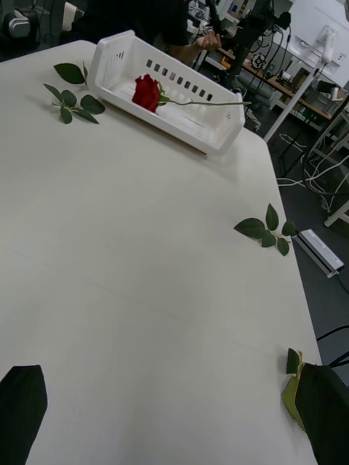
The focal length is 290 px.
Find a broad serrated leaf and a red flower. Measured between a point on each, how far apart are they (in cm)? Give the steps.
Broad serrated leaf: at (70, 73), depth ~ 68.1 cm
Red flower: at (147, 92), depth ~ 67.5 cm
Difference across the image ~ 19.1 cm
Depth difference = 68.1 - 67.5 = 0.6 cm
Distance = sqrt(difference across the image**2 + depth difference**2) = sqrt(19.1**2 + 0.6**2) = 19.1 cm
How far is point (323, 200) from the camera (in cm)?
309.9
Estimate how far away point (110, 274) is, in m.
0.362
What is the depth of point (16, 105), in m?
0.521
